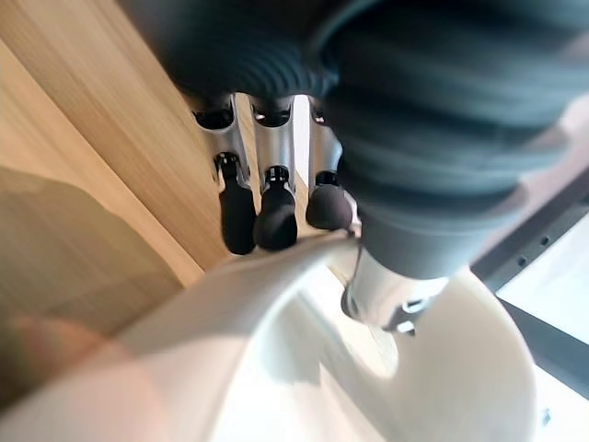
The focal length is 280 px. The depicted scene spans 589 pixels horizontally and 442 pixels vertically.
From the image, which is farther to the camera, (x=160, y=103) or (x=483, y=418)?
(x=160, y=103)

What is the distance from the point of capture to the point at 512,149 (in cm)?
4.8

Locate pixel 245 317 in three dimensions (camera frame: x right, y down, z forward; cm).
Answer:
(-1.8, 2.8, 8.7)

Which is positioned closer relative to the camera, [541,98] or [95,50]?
[541,98]

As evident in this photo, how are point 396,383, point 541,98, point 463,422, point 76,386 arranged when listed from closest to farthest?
point 541,98
point 76,386
point 463,422
point 396,383

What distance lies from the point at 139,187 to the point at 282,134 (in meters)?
0.07

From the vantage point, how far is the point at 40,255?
0.10 m

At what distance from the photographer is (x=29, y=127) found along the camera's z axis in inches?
3.96

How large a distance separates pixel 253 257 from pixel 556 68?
110 millimetres

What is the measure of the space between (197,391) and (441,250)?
0.07m

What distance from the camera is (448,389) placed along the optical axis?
108 millimetres

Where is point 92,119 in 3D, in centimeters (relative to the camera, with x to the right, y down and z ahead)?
(-8.5, -4.5, 11.3)

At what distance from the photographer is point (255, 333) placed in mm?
83

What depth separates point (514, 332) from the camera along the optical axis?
91 mm

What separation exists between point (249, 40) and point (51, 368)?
0.13 m

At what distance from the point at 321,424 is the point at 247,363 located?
0.08 meters

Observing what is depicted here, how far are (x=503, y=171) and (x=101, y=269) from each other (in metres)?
0.14

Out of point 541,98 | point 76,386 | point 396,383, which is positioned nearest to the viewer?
point 541,98

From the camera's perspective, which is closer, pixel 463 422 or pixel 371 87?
pixel 371 87

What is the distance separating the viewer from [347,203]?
0.438 ft

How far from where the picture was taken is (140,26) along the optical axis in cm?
6.2

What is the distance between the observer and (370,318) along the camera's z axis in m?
0.09

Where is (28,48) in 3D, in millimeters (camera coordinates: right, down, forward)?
(-101, -67, 100)
